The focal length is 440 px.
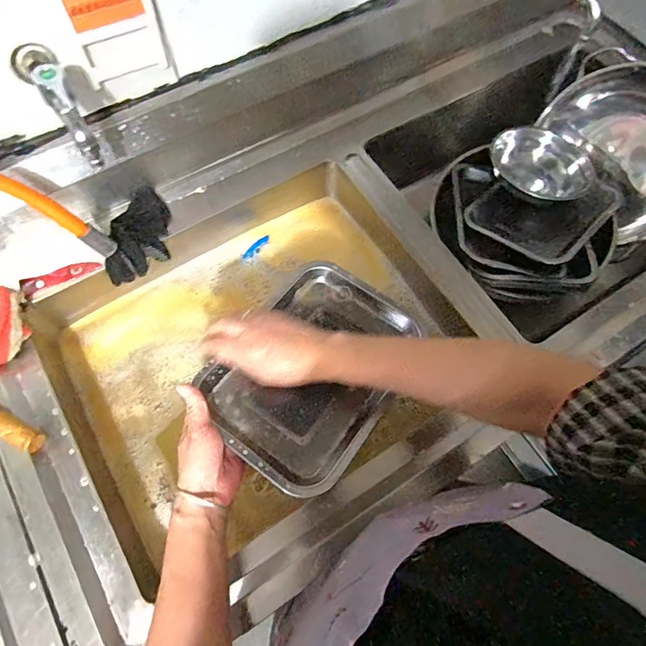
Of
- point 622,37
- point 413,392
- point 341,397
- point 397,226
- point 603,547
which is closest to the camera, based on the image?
point 603,547

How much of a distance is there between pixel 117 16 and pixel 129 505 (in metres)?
0.587

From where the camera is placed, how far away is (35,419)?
53.5 cm

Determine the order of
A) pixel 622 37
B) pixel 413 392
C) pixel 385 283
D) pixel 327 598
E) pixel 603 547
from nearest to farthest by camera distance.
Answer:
pixel 603 547 < pixel 327 598 < pixel 413 392 < pixel 385 283 < pixel 622 37

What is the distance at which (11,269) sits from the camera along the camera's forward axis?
617mm

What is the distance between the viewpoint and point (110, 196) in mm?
633

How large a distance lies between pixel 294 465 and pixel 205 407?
0.113 m

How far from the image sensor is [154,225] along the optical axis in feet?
2.112

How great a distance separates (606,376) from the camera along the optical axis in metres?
0.325

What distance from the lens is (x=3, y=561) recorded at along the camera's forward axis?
473mm

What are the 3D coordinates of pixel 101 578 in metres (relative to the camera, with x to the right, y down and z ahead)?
(-0.236, 0.272, 0.471)

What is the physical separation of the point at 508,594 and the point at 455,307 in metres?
0.435

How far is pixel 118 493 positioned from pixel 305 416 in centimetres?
29.1

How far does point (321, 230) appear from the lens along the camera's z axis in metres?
0.744

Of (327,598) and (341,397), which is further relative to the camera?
(341,397)

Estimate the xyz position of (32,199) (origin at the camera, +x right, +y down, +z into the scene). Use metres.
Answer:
(-0.336, -0.142, 0.511)

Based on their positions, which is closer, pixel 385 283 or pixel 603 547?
pixel 603 547

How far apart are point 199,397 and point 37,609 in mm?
270

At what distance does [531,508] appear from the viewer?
0.929ft

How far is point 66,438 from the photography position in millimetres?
531

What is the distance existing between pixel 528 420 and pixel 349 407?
7.54 inches

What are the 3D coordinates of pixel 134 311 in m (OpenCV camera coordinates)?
(-0.301, -0.018, 0.707)
